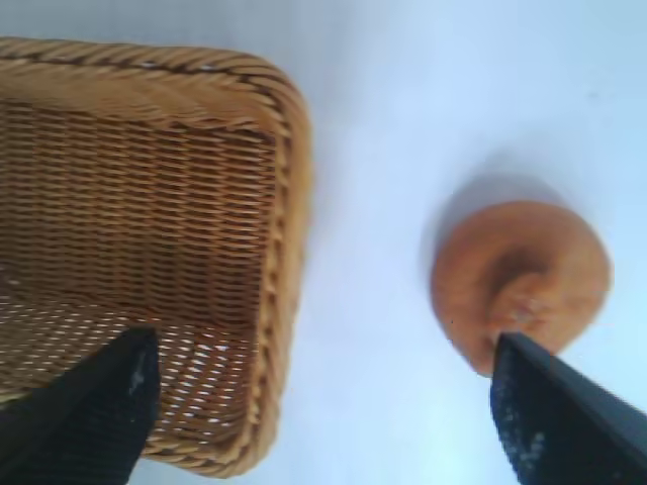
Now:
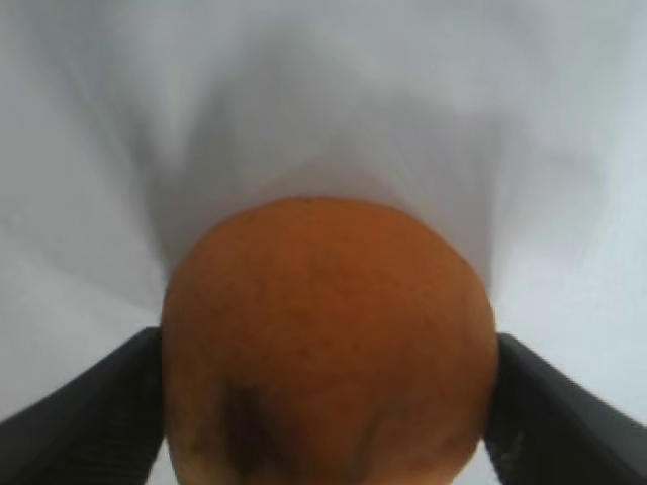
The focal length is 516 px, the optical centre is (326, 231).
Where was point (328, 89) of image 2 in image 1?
[544, 159]
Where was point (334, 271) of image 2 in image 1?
[554, 223]
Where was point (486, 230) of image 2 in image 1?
[609, 240]
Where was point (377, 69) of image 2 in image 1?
[570, 155]
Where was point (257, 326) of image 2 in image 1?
[523, 235]
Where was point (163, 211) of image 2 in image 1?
[443, 204]
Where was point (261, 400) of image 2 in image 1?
[525, 260]
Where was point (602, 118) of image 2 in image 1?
out of view
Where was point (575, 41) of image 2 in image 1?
out of view
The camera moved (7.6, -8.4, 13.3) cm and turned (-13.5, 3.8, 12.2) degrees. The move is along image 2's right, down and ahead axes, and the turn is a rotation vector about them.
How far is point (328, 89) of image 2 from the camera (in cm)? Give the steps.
In image 1: (544, 159)
Lens distortion: small
Without the rotation = (544, 159) rotated by (13.5, -3.8, -12.2) degrees = (485, -12)
Shift in x = 485 - 328 = 157 px
Pixels from centre = 485 - 326 = 159 px
Depth = (focal length * move right - pixels from centre * move ahead) / shift = (516 * 7.6 - 159 * 13.3) / 157 = (3921.6 - 2114.7) / 157 = 1806.9 / 157 = 11.5 cm
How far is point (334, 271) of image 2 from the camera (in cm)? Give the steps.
In image 1: (554, 223)
Lens distortion: small
Without the rotation = (554, 223) rotated by (13.5, -3.8, -12.2) degrees = (503, 55)
Shift in y = 55 - 271 = -216 px
Pixels from centre = 55 - 231 = -176 px
Depth = (focal length * move down - pixels from centre * move ahead) / shift = (516 * (-8.4) - (-176) * 13.3) / (-216) = (-4334.4 - (-2340.8)) / (-216) = -1993.6 / (-216) = 9.2 cm
